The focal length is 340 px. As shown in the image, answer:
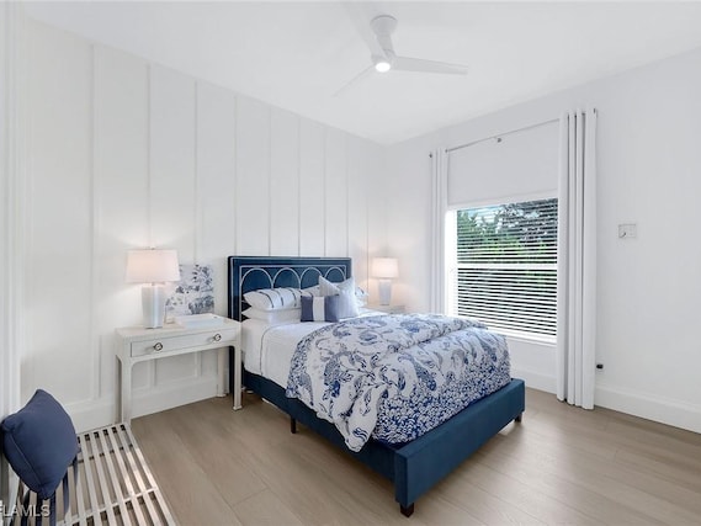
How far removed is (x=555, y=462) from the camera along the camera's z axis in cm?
213

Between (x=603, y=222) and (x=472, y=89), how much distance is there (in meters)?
1.70

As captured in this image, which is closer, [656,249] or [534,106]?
[656,249]

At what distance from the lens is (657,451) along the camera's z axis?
7.37ft

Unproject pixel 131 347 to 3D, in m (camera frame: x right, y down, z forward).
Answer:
(-1.56, 0.61, 2.50)

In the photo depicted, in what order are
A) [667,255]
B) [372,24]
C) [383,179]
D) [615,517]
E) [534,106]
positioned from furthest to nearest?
[383,179]
[534,106]
[667,255]
[372,24]
[615,517]

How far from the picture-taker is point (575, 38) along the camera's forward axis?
2471mm

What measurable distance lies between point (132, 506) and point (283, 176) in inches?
118

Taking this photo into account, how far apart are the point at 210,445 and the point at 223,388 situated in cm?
87

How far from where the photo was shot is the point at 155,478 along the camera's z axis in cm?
201

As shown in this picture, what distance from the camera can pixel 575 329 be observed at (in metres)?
3.02

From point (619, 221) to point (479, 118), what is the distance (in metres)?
1.80

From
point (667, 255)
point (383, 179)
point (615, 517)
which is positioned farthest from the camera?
point (383, 179)

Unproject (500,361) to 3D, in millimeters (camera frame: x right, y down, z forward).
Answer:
(1115, 728, 2510)

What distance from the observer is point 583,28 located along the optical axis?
236 cm

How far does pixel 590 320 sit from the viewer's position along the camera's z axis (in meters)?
2.94

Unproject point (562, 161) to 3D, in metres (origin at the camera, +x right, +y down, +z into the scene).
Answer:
(1.97, -0.94, 3.13)

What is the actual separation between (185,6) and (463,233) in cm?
338

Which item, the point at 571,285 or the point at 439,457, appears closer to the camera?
the point at 439,457

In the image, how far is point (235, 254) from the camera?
3.42m

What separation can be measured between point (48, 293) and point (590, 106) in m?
4.59

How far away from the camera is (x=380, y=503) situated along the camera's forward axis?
1799 millimetres

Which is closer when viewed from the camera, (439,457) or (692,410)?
(439,457)
